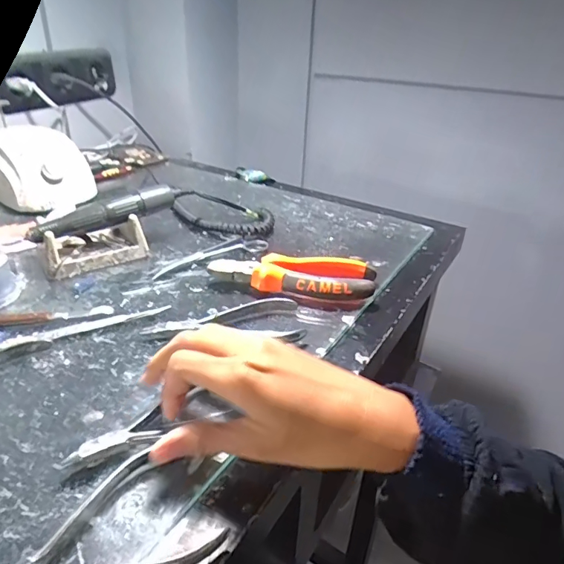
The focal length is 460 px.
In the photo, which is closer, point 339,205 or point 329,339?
point 329,339

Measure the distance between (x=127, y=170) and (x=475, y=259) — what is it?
1.994 ft

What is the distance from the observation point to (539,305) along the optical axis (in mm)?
793

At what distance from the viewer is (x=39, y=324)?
0.36 metres

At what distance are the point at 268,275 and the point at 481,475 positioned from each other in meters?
0.22

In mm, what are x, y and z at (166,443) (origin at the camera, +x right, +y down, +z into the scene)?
(-62, 86, 243)

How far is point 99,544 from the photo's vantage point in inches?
8.79

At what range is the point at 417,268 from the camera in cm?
47.9

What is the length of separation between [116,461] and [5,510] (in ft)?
0.19

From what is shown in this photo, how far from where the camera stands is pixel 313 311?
1.323ft

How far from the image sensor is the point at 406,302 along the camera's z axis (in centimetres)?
42.3

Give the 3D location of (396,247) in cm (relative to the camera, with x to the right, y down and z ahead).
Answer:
(12.8, -3.9, 51.6)

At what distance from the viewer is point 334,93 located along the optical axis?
81.6 cm

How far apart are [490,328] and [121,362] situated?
0.72 meters

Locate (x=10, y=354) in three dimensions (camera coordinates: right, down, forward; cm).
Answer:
(-20.0, 5.4, 33.2)

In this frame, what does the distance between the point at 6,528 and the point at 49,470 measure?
34 mm

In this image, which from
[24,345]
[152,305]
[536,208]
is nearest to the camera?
[24,345]

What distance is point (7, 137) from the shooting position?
22.18 inches

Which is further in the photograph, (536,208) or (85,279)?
(536,208)

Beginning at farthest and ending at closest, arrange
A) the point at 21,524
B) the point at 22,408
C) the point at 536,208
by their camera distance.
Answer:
the point at 536,208
the point at 22,408
the point at 21,524

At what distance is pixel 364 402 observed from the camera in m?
0.25

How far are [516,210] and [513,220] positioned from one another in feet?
0.07

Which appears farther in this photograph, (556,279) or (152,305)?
(556,279)
